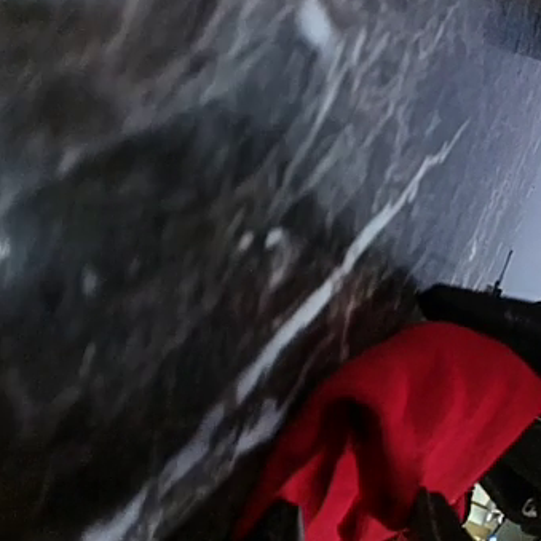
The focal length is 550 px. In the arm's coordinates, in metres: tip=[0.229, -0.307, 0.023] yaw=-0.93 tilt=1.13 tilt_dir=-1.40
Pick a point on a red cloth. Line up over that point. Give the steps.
Red cloth: pixel (417, 415)
Going straight down, the gripper lands at: (334, 503)
Offset right in the picture ≈ 0.019 m
Offset up in the picture ≈ 0.010 m
Picture right, in the arm's axes = (cos(yaw), sin(yaw)) = (cos(-0.93), sin(-0.93)) = (0.598, -0.802)
Picture up, in the arm's axes = (-sin(yaw), cos(yaw)) = (0.802, 0.598)
Move = offset right × picture right + offset up × picture up = 0.019 × (0.598, -0.802) + 0.010 × (0.802, 0.598) = (0.019, -0.009) m
Goal = tip + move = (0.229, -0.307) + (0.019, -0.009) = (0.248, -0.316) m
Length of the move = √(0.019² + (-0.009)²) = 0.021 m
Lined up before moving (within 0.02 m)? 0.021 ≥ 0.02, so no
